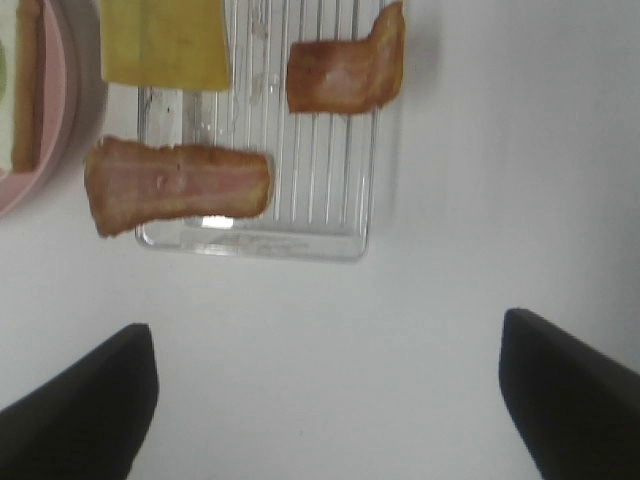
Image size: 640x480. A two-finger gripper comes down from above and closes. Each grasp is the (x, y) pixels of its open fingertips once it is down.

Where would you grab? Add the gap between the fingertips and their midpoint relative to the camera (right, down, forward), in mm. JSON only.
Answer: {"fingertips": [[124, 112], [145, 258]], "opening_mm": 79, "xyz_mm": [-100, -18, 272]}

